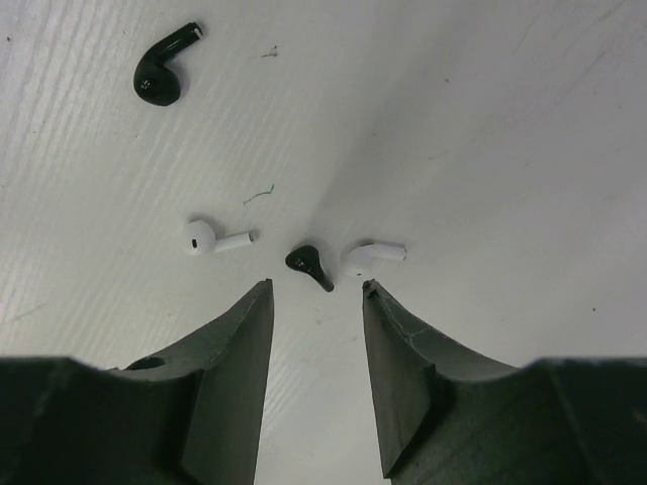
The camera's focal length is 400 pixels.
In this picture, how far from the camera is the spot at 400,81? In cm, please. 15.9
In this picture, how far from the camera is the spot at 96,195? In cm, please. 17.0
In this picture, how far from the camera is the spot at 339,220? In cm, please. 19.0
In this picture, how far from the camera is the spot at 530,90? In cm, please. 16.7
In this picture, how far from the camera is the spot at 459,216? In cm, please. 19.6
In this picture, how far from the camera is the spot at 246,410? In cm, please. 9.3
